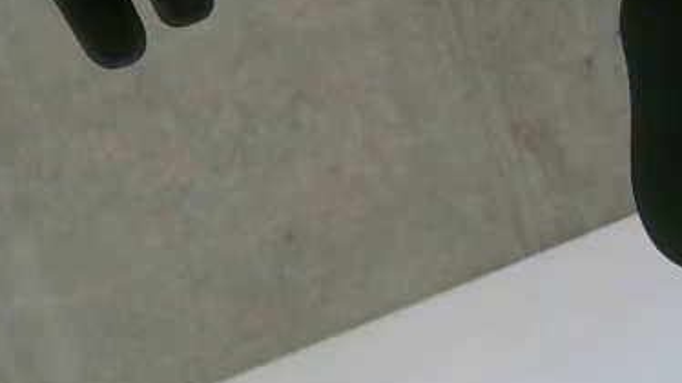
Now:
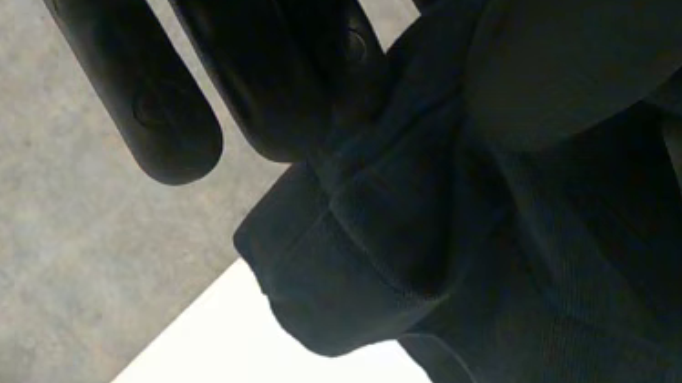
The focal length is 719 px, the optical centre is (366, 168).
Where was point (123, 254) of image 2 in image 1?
[100, 329]
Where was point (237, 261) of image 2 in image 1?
out of view
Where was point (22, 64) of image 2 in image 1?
[88, 94]
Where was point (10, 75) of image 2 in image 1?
[70, 100]
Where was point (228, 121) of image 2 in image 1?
[271, 235]
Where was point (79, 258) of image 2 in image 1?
[53, 314]
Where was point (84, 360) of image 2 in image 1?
out of view
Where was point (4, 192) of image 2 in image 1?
[8, 215]
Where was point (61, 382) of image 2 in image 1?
out of view
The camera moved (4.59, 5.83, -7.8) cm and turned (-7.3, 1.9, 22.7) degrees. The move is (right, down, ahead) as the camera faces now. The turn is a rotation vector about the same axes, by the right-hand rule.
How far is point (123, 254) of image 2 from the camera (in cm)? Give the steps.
Match in image 1: (100, 329)
Lens distortion: small
Without the rotation = (100, 329) rotated by (7.3, -1.9, -22.7) degrees = (145, 331)
Parallax in y = 331 - 254 = 77 px
Pixels from centre = 331 - 168 = 163 px
Depth = (focal length * move down - pixels from centre * move ahead) / parallax = (719 * 5.83 - 163 * (-7.8)) / 77 = (4191.77 - (-1271.4)) / 77 = 5463.17 / 77 = 71.0 cm
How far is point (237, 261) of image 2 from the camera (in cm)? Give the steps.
Match in image 1: out of view, so can't triangulate
Depth ≈ 71.8 cm
